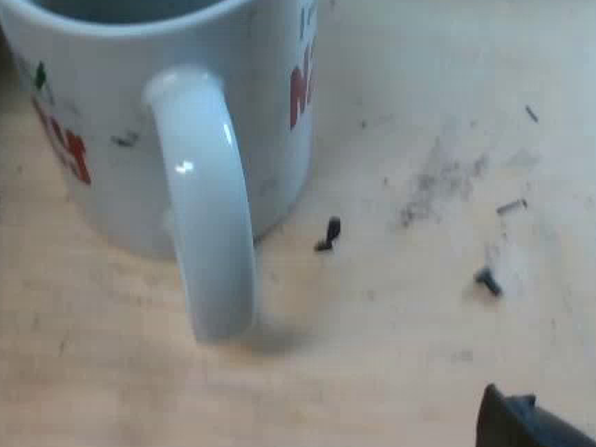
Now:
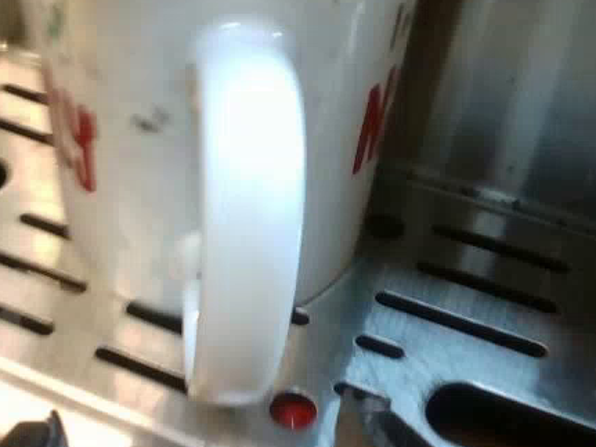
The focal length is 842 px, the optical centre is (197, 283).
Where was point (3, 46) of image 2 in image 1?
out of view
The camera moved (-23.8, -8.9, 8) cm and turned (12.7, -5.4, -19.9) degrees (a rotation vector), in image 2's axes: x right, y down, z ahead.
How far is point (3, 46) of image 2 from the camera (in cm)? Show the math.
In image 1: out of view, so can't triangulate
Depth by eye ≈ 29.4 cm
